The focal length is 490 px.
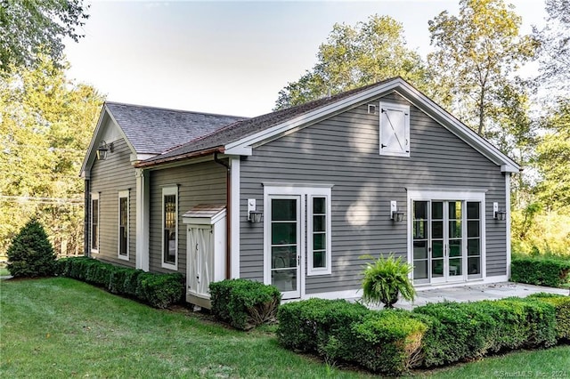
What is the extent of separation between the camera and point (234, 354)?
600cm

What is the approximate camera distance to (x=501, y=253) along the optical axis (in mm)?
12086

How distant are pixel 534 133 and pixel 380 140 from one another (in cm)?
1340

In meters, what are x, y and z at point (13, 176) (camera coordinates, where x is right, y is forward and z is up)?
(-12.51, 22.56, 0.60)

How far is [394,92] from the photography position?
10594mm

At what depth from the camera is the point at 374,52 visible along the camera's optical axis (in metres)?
27.3

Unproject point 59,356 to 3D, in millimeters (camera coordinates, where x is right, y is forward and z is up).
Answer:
(-2754, 5965, -2037)

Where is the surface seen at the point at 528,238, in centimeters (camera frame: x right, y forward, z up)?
(813, 1631, -165)

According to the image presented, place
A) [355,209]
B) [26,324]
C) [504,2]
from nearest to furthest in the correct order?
1. [26,324]
2. [355,209]
3. [504,2]

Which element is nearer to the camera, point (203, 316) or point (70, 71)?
point (203, 316)

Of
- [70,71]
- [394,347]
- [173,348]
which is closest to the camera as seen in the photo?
[394,347]

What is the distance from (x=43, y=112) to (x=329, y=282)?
19723 mm

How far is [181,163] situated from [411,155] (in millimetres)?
5009

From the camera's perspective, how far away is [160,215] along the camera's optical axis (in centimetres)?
1132

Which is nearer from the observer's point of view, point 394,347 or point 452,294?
point 394,347

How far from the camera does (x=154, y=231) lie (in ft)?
38.1

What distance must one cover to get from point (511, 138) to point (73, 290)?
844 inches

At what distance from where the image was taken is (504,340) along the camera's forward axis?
6059mm

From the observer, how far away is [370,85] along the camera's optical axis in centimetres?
1039

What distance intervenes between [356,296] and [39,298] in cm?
679

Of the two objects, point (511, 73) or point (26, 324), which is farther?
point (511, 73)

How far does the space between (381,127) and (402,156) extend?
826 mm

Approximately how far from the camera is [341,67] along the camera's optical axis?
27.6 metres
